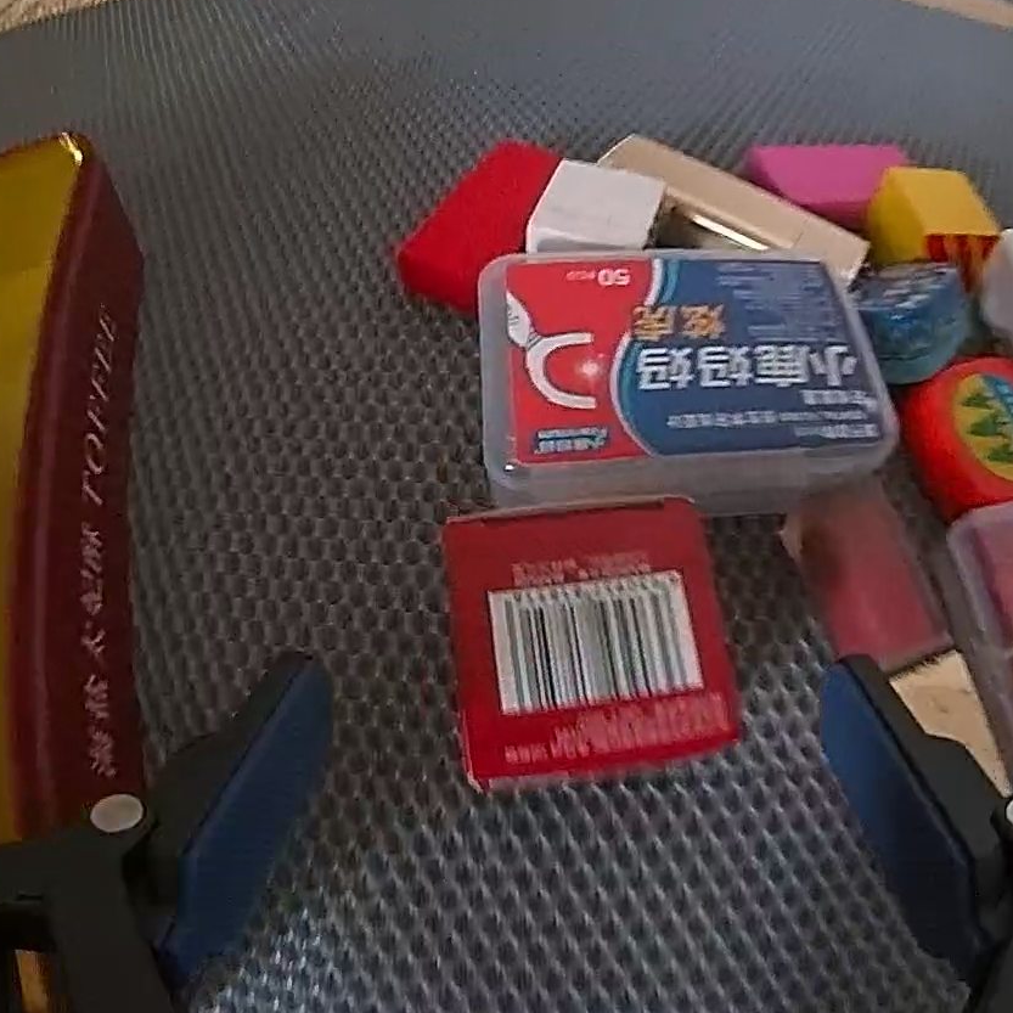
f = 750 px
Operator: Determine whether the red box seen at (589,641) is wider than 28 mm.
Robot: Yes.
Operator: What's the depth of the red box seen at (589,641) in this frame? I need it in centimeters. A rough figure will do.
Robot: 13
